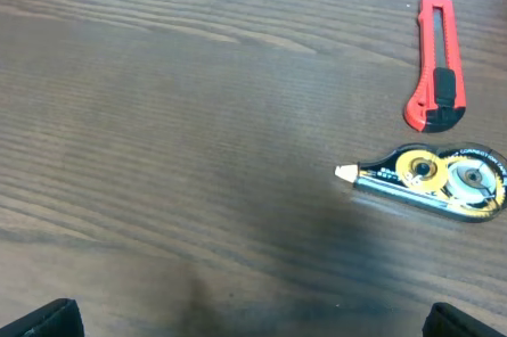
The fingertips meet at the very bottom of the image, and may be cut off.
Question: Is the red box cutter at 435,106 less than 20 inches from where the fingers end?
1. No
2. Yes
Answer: 2.

